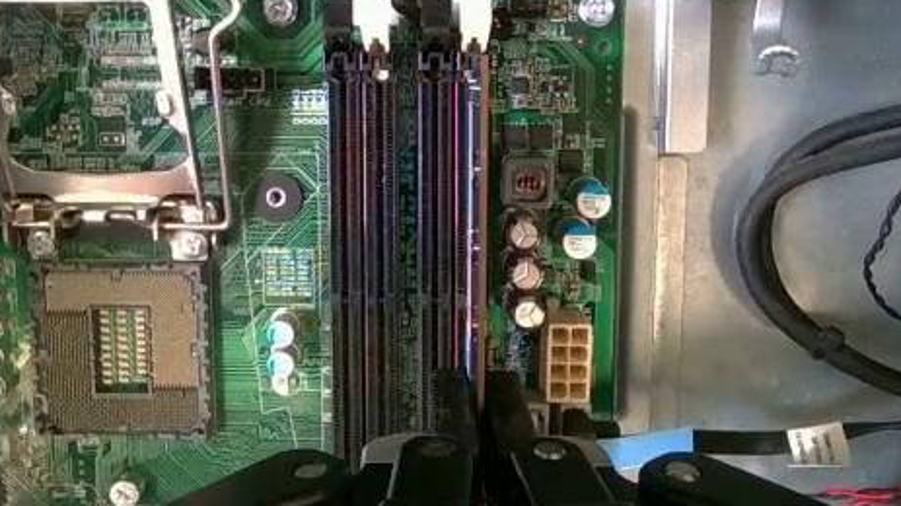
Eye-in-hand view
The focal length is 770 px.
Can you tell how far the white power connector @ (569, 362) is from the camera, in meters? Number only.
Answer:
0.172
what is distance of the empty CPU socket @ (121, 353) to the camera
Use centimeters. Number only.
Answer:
18.4
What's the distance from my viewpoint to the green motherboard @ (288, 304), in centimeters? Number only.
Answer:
18.3
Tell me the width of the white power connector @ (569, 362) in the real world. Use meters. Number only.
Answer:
0.012
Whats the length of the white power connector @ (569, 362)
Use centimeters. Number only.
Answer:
2.2
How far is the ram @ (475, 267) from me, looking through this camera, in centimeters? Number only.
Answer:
16.9
